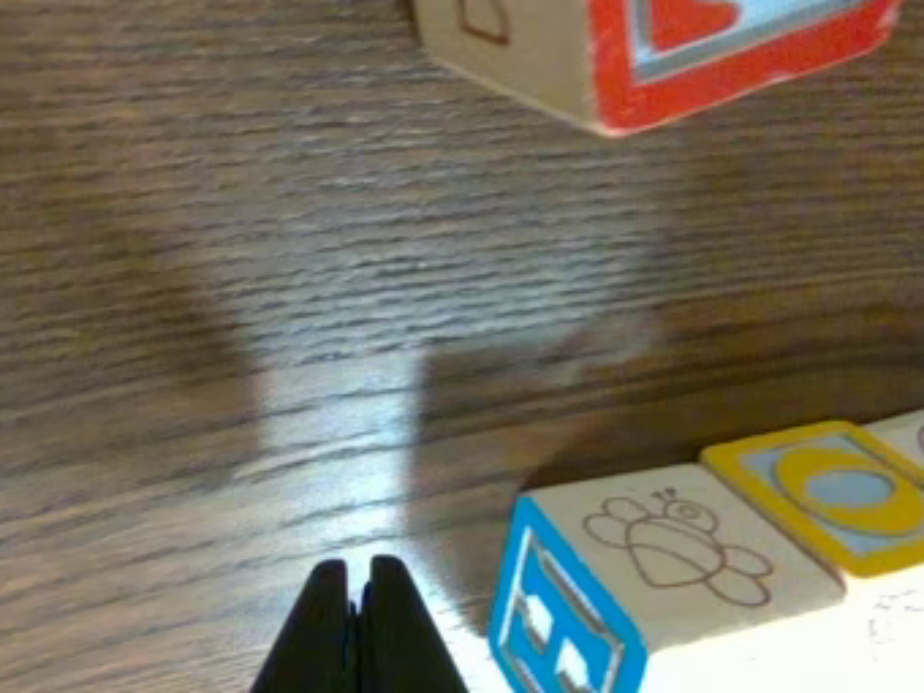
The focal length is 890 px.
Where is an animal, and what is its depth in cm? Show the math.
Position in the image: (664, 534)
Edges: (622, 499), (745, 605)
Apparent span = √((745 - 622)² + (605 - 499)²) = 162 px
True span ≈ 2.1 cm
Depth = focal length · true span / apparent span = 890 · 2.1 / 162 = 11.5 cm
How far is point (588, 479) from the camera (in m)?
0.128
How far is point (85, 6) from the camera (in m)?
0.078
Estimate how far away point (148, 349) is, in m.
0.094
